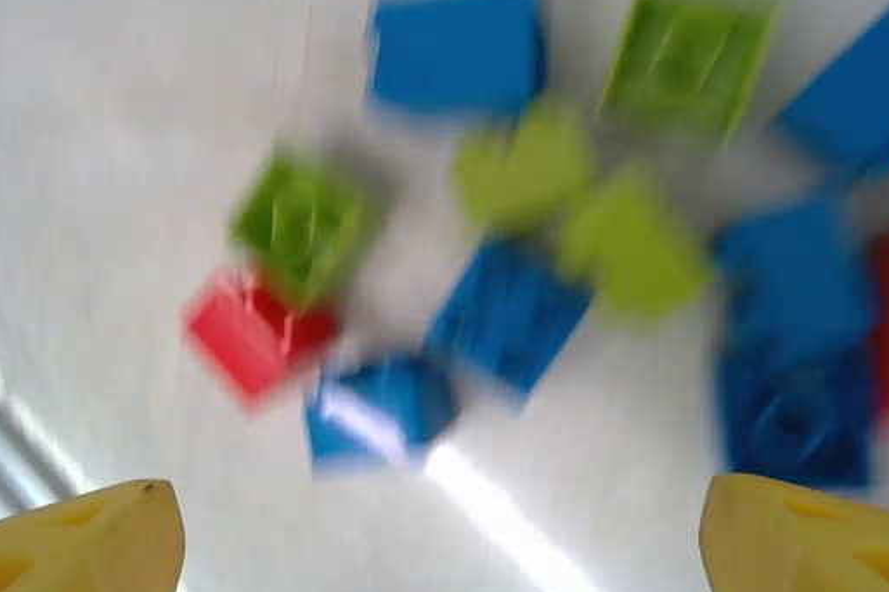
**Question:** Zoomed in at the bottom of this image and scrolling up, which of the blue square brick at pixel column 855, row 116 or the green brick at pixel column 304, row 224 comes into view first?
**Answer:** the green brick

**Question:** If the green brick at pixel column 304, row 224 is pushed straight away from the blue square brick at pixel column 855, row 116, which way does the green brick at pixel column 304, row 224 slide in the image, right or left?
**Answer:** left

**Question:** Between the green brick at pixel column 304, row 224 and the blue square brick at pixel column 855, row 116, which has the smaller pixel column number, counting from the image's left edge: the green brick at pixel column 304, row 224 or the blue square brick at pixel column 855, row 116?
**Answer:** the green brick

